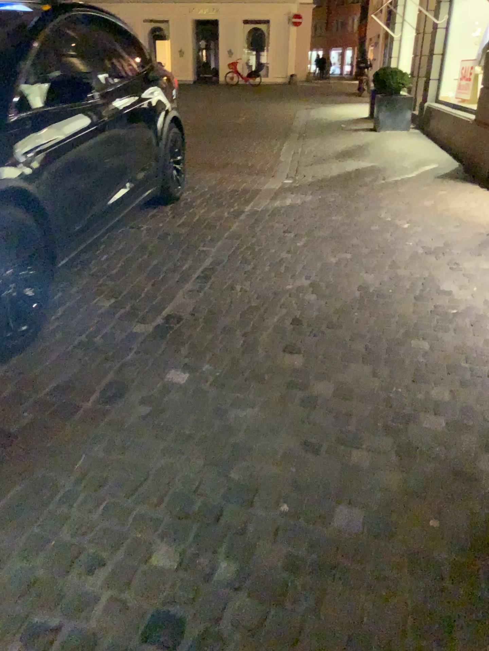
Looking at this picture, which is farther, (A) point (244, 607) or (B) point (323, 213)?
(B) point (323, 213)

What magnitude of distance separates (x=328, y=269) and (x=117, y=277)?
143 cm

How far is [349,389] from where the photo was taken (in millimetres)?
2416

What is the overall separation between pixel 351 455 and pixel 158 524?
2.47 ft

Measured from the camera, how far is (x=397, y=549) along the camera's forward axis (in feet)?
5.31

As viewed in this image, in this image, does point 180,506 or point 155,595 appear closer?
point 155,595

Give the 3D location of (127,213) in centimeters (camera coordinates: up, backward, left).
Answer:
(88, -454, 98)

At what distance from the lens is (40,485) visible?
1842 mm

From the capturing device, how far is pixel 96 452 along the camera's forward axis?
200 centimetres

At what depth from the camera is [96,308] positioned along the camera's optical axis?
3080 mm

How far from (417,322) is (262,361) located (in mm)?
977

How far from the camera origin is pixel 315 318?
306 centimetres

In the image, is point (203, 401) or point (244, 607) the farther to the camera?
point (203, 401)

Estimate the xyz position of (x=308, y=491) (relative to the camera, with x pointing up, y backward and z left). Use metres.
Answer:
(-0.59, -1.84, -0.22)

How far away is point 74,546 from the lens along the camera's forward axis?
1619mm

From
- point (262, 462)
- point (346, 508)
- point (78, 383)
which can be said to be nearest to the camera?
point (346, 508)

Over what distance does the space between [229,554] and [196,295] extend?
1.91 m

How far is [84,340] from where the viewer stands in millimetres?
2746

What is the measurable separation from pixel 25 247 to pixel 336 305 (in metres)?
1.74

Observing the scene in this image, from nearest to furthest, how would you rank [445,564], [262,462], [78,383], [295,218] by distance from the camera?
[445,564] < [262,462] < [78,383] < [295,218]

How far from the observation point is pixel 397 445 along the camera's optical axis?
2.06 metres

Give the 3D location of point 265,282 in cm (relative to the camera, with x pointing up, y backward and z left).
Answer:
(24, -351, -14)

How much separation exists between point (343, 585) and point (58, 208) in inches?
95.0
